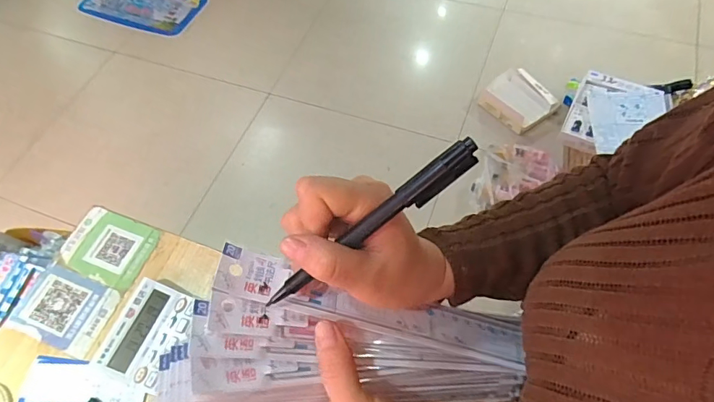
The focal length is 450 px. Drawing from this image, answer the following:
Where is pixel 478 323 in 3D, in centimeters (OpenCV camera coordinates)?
(8.8, 8.9, 32.7)

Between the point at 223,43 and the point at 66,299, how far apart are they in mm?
1725

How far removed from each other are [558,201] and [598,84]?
1335 mm

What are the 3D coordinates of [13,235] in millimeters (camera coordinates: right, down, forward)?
(-712, 71, 938)

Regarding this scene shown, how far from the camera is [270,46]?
206.4 centimetres

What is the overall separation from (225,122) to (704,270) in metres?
1.836

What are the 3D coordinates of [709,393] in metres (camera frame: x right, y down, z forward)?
(0.135, 0.074, 0.174)

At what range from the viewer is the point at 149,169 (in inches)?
70.70

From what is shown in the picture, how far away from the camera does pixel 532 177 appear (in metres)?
1.518

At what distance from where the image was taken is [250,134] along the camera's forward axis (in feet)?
5.972

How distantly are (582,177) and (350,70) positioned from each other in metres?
1.869

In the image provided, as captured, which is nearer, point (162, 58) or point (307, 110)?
point (307, 110)

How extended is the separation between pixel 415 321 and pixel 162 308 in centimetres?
41.1

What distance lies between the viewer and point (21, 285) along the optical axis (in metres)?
0.775

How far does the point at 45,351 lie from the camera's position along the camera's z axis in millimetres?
594

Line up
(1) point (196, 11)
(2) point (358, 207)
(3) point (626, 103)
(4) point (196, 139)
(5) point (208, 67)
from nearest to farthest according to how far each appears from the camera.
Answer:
(2) point (358, 207) → (3) point (626, 103) → (4) point (196, 139) → (5) point (208, 67) → (1) point (196, 11)

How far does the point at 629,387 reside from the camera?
0.648 ft

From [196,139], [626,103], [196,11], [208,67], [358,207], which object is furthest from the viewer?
[196,11]

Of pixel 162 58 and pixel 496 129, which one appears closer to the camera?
pixel 496 129

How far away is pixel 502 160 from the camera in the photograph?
153.8 centimetres

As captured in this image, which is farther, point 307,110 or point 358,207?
point 307,110

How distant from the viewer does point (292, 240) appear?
238 millimetres

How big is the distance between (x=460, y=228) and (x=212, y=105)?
176.0cm
